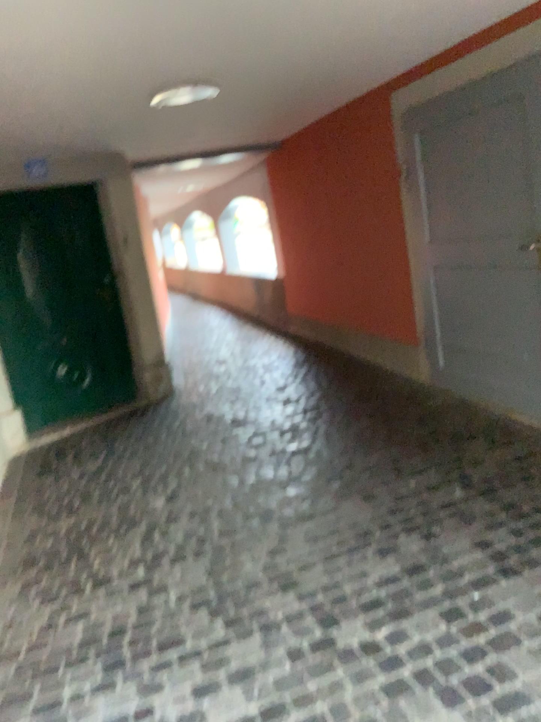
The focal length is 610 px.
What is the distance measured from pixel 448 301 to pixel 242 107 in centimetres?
180

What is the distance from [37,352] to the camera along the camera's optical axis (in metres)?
4.75

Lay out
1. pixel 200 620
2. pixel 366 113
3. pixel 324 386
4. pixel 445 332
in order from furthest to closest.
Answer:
pixel 324 386, pixel 366 113, pixel 445 332, pixel 200 620

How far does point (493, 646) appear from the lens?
1.91 metres

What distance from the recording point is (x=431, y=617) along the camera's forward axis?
6.77 feet

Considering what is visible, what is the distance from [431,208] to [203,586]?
2684 mm

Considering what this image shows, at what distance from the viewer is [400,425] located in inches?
150

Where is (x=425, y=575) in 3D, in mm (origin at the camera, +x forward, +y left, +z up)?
(2287, -588, -835)

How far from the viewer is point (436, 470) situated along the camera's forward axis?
10.3 ft

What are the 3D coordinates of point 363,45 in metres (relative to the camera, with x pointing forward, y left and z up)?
(3.11, -0.48, 1.57)

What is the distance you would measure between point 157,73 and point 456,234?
1.95m

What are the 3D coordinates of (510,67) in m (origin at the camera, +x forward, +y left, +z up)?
(3.00, -1.19, 1.41)

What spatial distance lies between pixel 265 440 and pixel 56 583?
5.49ft

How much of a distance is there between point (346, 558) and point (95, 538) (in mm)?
1281

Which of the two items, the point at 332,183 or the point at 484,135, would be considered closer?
the point at 484,135

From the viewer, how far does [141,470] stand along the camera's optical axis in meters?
3.79

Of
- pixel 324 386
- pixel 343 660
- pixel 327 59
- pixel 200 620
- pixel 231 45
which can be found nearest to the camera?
pixel 343 660

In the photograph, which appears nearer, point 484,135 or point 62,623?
point 62,623

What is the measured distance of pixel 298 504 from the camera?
3002 millimetres

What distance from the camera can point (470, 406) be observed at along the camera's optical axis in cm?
390

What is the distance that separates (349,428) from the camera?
3912 mm

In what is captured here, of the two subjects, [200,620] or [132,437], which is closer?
[200,620]

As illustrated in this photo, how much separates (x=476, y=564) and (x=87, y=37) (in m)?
2.45
